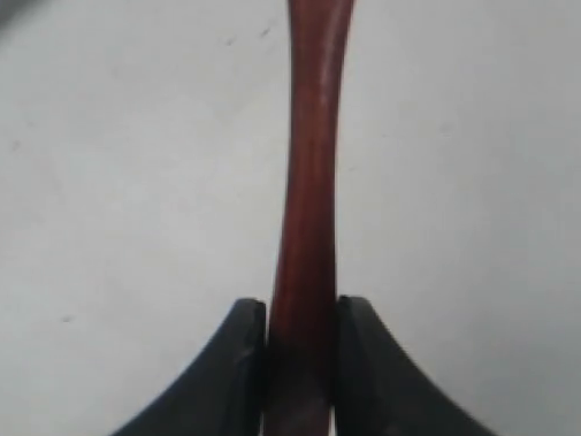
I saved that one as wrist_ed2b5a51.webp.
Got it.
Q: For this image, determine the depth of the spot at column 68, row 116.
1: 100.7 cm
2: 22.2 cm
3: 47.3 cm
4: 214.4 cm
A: 2
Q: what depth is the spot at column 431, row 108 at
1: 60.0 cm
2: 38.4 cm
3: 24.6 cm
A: 3
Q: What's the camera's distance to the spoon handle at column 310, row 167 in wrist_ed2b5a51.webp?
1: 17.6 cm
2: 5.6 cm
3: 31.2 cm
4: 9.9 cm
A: 4
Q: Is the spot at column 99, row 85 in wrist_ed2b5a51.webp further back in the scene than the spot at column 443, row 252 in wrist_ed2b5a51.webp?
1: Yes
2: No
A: 2
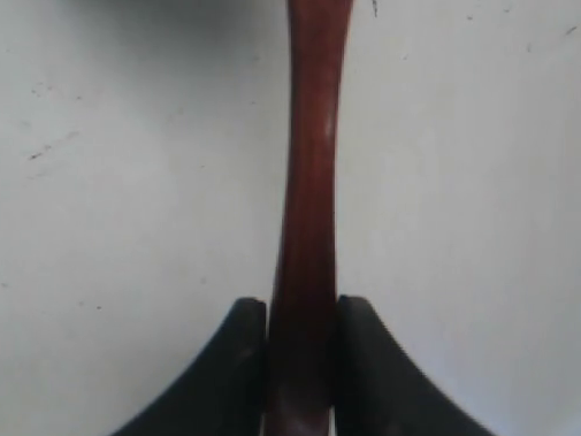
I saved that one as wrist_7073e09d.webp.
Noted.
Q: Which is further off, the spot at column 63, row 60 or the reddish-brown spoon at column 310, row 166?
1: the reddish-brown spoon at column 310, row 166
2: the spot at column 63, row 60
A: 2
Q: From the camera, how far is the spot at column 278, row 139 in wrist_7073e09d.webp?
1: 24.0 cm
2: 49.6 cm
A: 1
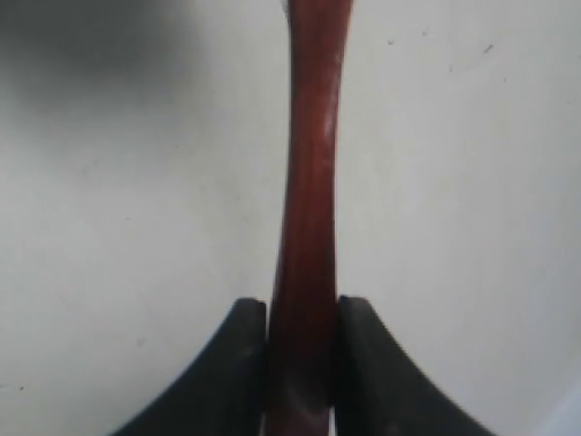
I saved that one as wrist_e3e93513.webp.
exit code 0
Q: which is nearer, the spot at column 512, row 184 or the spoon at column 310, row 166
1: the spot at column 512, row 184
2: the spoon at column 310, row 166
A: 2
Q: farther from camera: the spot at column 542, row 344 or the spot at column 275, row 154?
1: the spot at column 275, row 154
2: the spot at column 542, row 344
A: 2
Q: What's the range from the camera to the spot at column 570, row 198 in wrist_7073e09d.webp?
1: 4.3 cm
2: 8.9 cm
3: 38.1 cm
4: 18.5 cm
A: 3
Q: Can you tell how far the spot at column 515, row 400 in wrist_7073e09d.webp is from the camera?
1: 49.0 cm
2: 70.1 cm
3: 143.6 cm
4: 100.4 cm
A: 1
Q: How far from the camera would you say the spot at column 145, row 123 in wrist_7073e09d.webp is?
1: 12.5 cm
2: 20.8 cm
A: 2
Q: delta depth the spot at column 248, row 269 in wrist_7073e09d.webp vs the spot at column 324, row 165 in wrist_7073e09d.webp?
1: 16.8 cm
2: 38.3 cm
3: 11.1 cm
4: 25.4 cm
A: 1
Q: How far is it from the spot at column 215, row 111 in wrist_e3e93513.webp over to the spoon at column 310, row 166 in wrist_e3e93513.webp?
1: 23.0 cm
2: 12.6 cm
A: 2
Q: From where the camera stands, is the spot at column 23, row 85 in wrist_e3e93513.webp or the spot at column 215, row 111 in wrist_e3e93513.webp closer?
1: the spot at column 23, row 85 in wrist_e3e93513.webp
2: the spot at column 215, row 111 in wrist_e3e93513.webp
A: 1
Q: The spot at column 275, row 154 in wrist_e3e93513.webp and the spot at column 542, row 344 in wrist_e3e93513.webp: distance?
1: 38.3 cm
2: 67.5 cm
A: 1
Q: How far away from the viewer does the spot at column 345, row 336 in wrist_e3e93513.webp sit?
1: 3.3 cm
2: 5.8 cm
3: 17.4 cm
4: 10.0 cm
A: 4
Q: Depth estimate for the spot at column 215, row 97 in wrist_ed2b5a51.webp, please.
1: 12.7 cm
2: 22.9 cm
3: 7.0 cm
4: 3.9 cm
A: 2
